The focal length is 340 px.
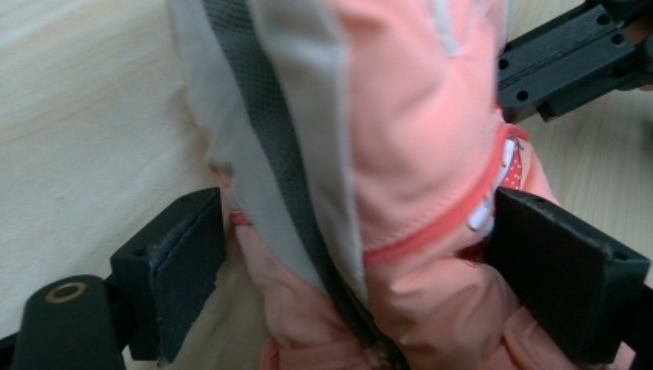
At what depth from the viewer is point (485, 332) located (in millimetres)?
70

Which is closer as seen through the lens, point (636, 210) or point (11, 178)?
point (11, 178)

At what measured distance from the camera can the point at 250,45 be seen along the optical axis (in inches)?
2.97

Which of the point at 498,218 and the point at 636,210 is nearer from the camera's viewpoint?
the point at 498,218

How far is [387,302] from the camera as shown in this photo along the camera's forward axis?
7.0 centimetres

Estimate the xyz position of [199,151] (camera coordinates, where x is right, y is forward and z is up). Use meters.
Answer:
(-0.045, 0.119, 0.012)

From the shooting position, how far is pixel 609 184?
0.661 feet

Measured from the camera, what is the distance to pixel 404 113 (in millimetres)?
63

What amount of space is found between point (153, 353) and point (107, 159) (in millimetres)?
70

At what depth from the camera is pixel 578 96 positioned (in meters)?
0.100

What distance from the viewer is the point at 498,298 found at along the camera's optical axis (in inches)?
2.91

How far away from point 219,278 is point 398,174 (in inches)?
2.78

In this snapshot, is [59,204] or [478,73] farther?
[59,204]

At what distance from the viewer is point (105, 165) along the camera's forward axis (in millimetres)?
106

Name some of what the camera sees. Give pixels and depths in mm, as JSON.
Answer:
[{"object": "glove", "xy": [401, 154], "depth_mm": 64}]

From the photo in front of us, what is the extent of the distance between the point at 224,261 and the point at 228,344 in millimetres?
25

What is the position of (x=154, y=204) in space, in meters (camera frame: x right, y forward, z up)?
(-0.055, 0.107, -0.006)
